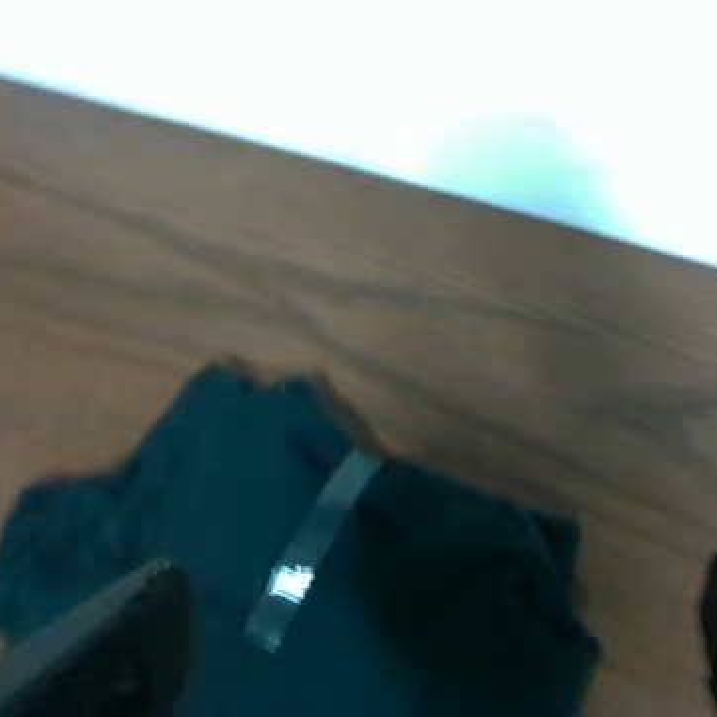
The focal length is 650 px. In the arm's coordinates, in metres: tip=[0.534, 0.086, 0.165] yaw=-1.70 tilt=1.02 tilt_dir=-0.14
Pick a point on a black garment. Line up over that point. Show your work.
Black garment: pixel (439, 630)
Going straight down, the gripper lands at: (419, 688)
Offset right in the image: about 0.007 m
Offset up in the image: about 0.018 m
Image right, in the arm's axes = (cos(yaw), sin(yaw)) = (cos(-1.70), sin(-1.70)) = (-0.129, -0.992)
Image up, in the arm's axes = (-sin(yaw), cos(yaw)) = (0.992, -0.129)
Move = offset right * image right + offset up * image up = 0.007 * (-0.129, -0.992) + 0.018 * (0.992, -0.129) = (0.017, -0.009) m
Goal = tip + move = (0.534, 0.086) + (0.017, -0.009) = (0.551, 0.077) m
Distance to move = sqrt(0.017^2 + (-0.009)^2) = 0.019 m
Lined up already (within 0.02 m)? 0.019 < 0.02, so yes
